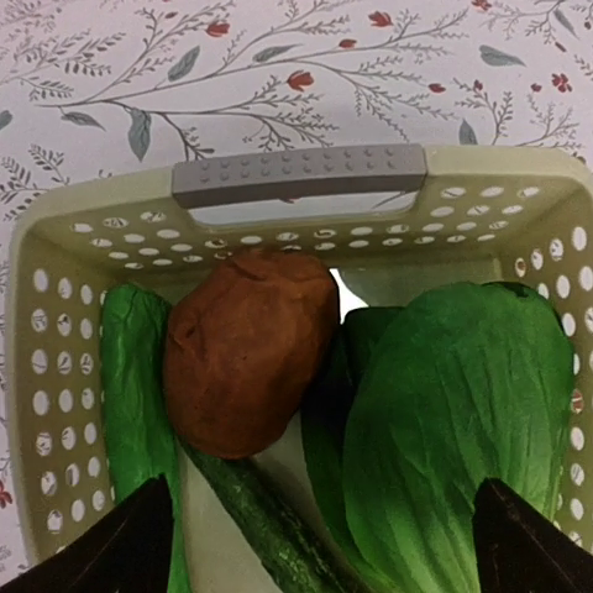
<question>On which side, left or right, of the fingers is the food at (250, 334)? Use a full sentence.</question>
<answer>For alignment with the food at (250, 334), the direction of travel is left.</answer>
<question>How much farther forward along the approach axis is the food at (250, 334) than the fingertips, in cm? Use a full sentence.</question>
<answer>In the pointing direction, the distance still to close between the jaws and the food at (250, 334) is 6 centimetres.</answer>
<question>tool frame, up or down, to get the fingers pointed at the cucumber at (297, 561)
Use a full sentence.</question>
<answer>For pointing at the cucumber at (297, 561), the required vertical shift in the gripper's own frame is down.</answer>
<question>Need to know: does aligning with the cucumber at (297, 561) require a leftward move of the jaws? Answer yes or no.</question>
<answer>Yes.</answer>
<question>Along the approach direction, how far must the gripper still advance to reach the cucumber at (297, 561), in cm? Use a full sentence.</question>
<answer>In the pointing direction, the distance still to close between the jaws and the cucumber at (297, 561) is 2 centimetres.</answer>
